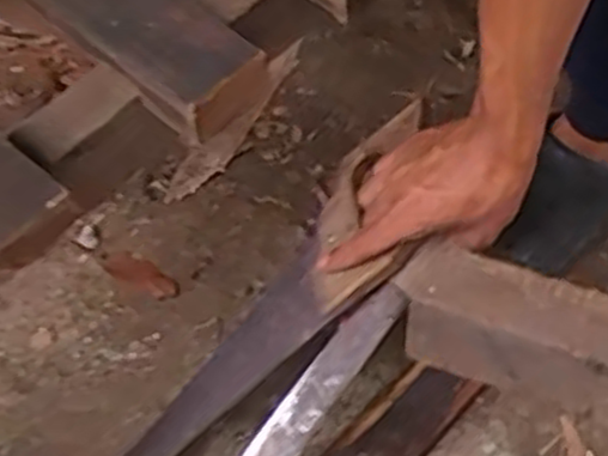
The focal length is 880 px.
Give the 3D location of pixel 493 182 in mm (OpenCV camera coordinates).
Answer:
(117, -28, 531)

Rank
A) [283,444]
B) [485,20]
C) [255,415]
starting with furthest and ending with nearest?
[255,415] > [283,444] > [485,20]

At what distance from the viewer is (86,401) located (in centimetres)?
74.0

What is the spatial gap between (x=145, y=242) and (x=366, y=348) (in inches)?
11.19

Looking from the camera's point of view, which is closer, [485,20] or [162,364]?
[485,20]

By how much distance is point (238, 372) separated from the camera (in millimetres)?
626

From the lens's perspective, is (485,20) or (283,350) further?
(283,350)

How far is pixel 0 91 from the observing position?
2.995ft

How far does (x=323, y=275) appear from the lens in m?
0.604

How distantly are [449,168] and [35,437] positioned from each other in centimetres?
40.7

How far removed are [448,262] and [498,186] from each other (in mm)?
72

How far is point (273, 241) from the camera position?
0.800 metres

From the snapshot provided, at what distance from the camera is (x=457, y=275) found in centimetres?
48.6

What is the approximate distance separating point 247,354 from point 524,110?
26.6 centimetres

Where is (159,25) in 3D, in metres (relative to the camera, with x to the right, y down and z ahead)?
(-0.085, -0.121, 0.534)

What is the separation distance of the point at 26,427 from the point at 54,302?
10.8 cm

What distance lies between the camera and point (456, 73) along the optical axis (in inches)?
36.05

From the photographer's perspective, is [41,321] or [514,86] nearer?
[514,86]

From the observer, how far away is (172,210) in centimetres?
83.5

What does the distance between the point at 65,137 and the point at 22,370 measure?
30.2 cm

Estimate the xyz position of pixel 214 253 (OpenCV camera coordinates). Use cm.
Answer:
(-7.8, 2.2, 79.9)

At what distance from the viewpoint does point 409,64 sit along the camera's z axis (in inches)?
36.66

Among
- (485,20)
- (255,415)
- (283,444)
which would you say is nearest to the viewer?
(485,20)
